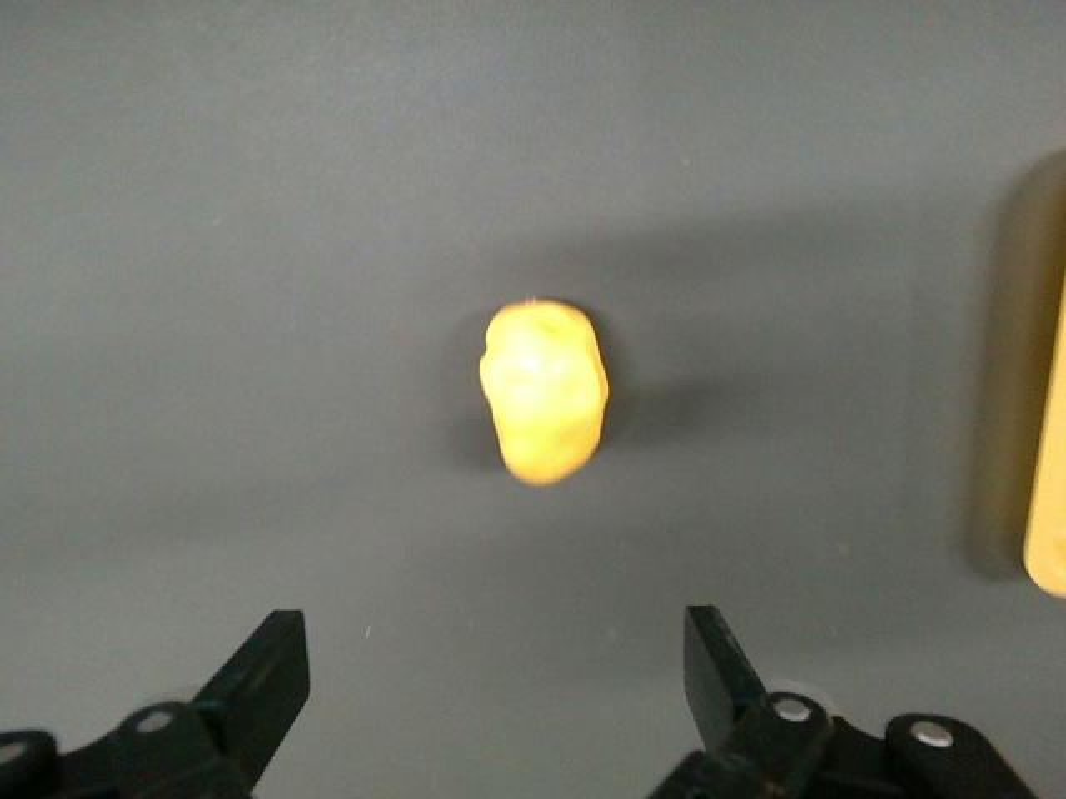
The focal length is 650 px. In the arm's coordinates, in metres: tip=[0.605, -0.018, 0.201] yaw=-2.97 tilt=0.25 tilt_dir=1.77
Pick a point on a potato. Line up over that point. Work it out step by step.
Potato: pixel (543, 390)
Going straight down, the gripper lands at: (513, 426)
Error right in the image ≈ 0.015 m
Error up in the image ≈ 0.019 m
Image right, in the arm's axes = (cos(yaw), sin(yaw)) = (cos(-2.97), sin(-2.97)) = (-0.985, -0.171)
Image up, in the arm's axes = (-sin(yaw), cos(yaw)) = (0.171, -0.985)
Move = error right × image right + error up × image up = 0.015 × (-0.985, -0.171) + 0.019 × (0.171, -0.985) = (-0.012, -0.021) m
Target = tip + move = (0.605, -0.018) + (-0.012, -0.021) = (0.593, -0.039) m
Length of the move = √((-0.012)² + (-0.021)²) = 0.024 m
Lined up already (within 0.02 m)? 0.024 ≥ 0.02, so no
